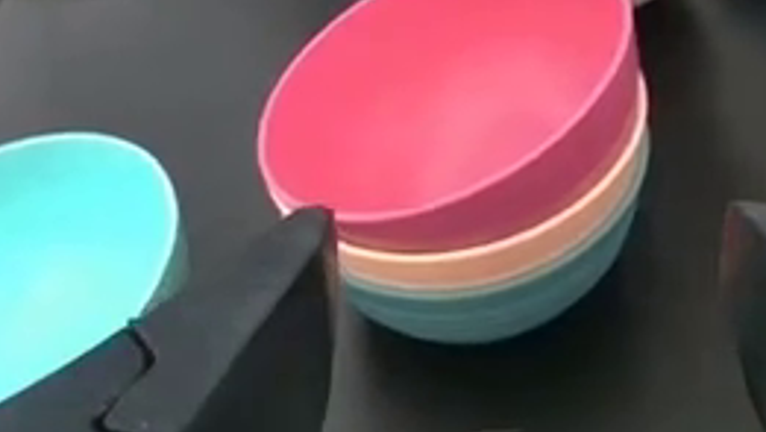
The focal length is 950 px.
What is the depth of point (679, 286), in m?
0.40
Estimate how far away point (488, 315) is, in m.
0.35
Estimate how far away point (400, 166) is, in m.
0.41
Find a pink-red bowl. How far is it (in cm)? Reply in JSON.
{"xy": [450, 113], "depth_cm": 42.7}
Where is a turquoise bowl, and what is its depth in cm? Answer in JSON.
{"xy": [19, 257], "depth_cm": 43.5}
